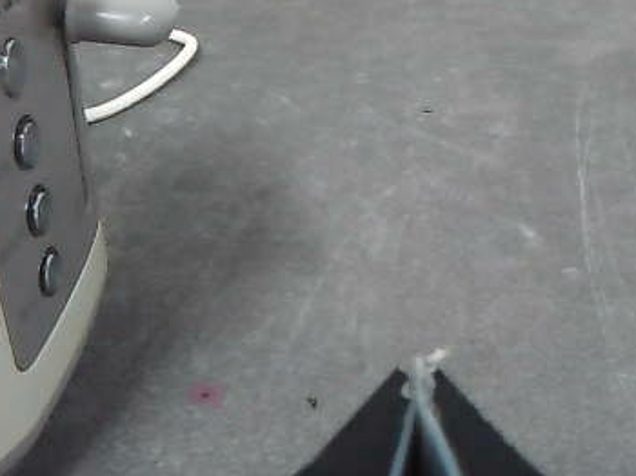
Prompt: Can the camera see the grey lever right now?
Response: yes

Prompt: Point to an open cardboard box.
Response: I don't see an open cardboard box.

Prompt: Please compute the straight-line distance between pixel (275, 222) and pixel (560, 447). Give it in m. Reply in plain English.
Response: That's roughly 0.175 m.

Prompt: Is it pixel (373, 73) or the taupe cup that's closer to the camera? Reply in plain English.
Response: I can't tell, because I don't see any taupe cup.

